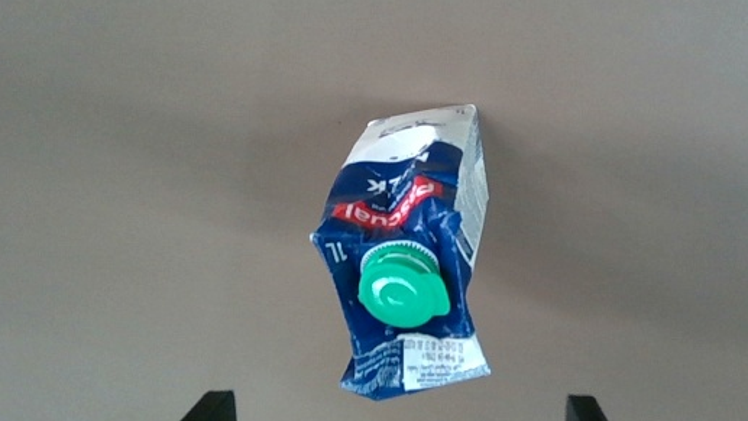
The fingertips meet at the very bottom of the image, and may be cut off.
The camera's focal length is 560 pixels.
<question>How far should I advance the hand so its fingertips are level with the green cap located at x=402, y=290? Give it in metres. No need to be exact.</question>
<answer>0.05</answer>
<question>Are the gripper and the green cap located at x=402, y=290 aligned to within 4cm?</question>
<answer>Yes.</answer>
